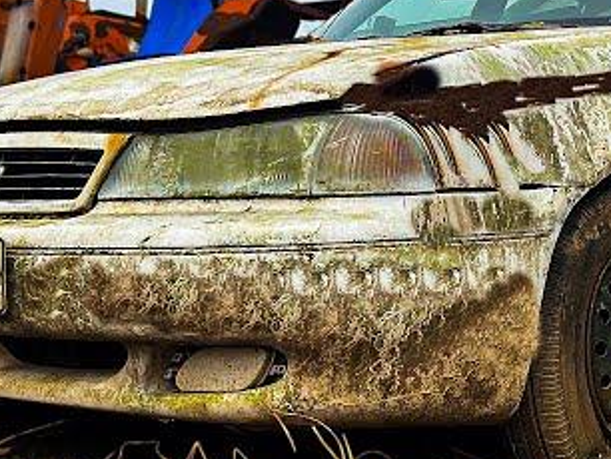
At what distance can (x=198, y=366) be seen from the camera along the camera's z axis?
225cm

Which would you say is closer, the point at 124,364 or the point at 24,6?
the point at 124,364

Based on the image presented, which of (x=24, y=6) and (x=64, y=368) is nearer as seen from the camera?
(x=64, y=368)

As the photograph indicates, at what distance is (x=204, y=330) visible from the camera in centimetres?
216

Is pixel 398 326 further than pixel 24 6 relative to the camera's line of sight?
No

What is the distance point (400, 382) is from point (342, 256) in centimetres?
27

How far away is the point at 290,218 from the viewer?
2.14 meters

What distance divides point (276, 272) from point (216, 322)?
153mm

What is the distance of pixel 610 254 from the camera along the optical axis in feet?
7.86

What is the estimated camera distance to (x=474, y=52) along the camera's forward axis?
2311 millimetres

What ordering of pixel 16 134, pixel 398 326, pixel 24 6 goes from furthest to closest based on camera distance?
pixel 24 6 > pixel 16 134 > pixel 398 326

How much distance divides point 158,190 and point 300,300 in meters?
0.40

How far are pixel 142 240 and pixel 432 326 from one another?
58 cm

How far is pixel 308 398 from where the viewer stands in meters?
2.15

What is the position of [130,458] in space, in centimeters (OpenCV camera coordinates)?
(-41, 53, 269)

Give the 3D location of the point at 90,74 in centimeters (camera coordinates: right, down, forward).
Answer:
(-53, -38, 282)

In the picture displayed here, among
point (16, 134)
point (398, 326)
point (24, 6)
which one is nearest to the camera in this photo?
point (398, 326)

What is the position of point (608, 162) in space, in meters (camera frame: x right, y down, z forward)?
(0.65, -0.14, 2.37)

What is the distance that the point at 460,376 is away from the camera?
213cm

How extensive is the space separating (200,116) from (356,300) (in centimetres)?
50

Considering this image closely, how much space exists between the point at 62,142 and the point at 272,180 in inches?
20.1

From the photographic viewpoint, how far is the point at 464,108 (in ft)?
7.19

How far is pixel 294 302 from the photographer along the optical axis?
2111 millimetres
